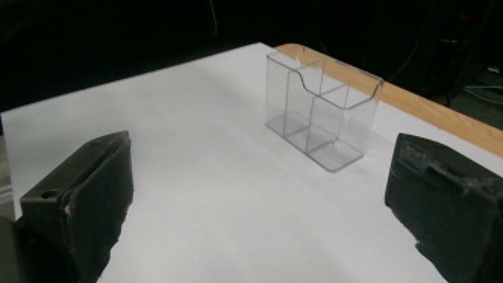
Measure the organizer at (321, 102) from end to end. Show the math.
Physical span ≈ 13.2 cm
Endpoints: (267, 88), (371, 131)
Apparent span = sqrt((371 - 267)^2 + (131 - 88)^2) = 113 px
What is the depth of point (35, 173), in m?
0.39
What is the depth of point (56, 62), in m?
1.12
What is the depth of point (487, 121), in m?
1.54
